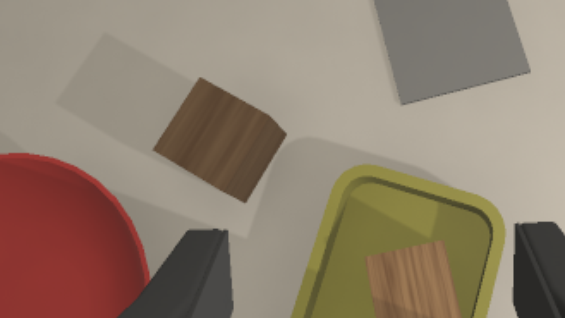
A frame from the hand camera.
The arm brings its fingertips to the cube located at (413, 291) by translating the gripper 0.9 inches right, 6.0 inches down and 9.5 inches forward.
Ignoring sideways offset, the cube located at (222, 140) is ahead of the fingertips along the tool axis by 11.5 inches.
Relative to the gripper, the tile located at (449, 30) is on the right.
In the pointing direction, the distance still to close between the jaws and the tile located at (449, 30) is 14.3 inches.
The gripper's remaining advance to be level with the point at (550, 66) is 13.7 inches.
